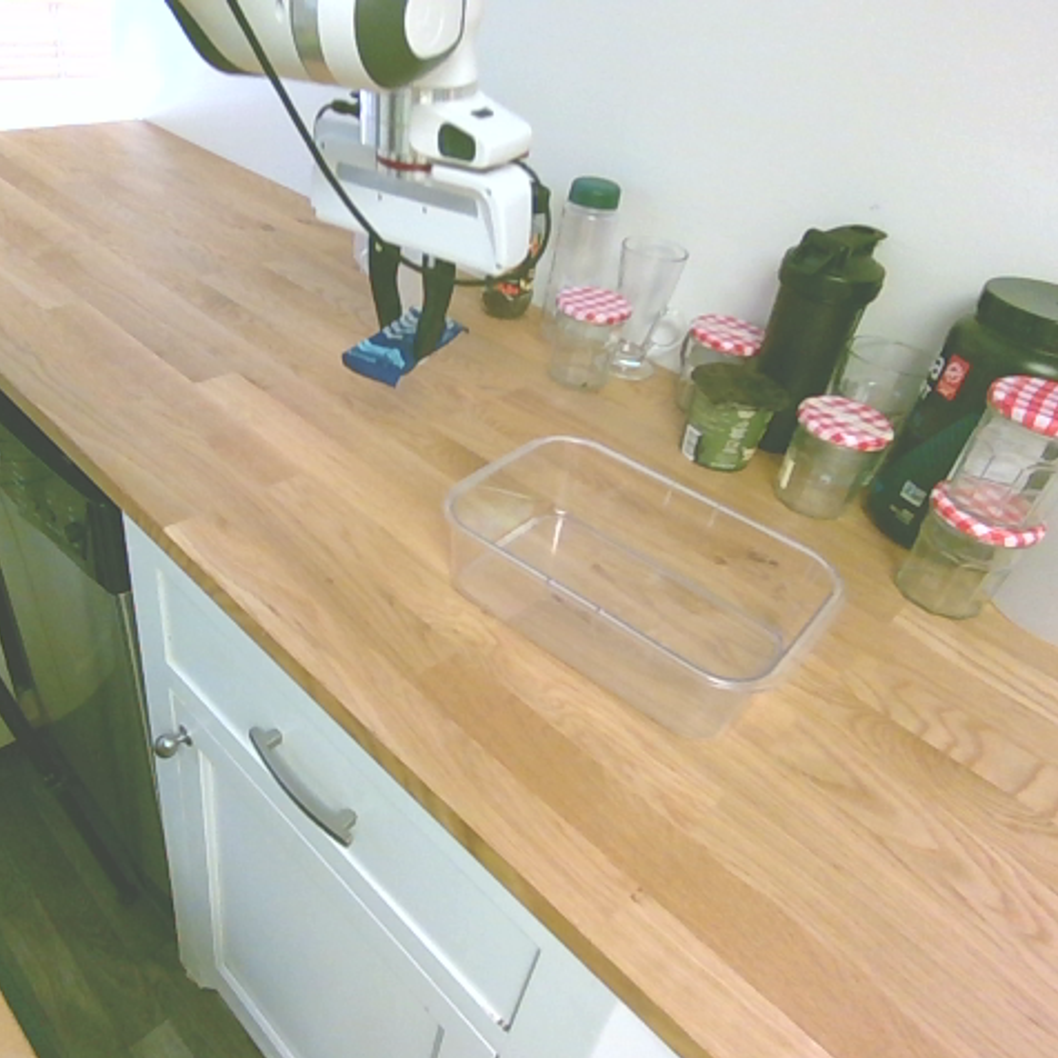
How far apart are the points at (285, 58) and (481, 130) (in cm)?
13.8
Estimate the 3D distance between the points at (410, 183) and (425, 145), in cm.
5.1
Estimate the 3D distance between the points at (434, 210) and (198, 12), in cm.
20.5
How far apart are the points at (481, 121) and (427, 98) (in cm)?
4.0
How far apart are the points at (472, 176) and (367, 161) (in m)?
0.106
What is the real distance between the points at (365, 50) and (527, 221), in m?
0.181
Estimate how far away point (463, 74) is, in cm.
59.6
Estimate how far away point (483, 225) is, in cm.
63.4
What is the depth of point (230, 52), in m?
0.560
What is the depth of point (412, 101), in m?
0.598
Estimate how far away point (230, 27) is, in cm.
53.9
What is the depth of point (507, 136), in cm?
59.8
